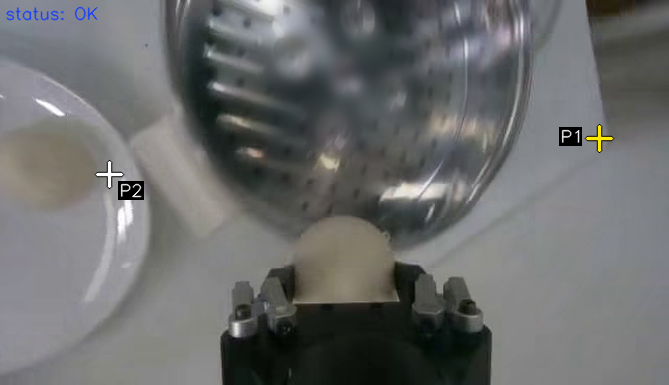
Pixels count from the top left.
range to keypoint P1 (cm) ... 70.2
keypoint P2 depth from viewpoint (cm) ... 37.4
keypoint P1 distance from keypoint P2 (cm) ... 86.2
